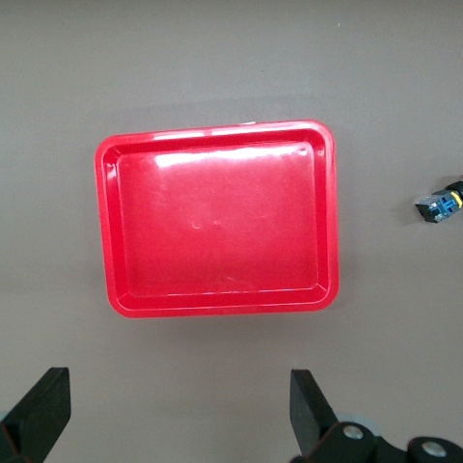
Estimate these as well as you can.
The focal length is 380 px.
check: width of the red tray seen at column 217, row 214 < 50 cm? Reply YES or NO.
YES
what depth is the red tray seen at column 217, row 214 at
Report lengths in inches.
21.5
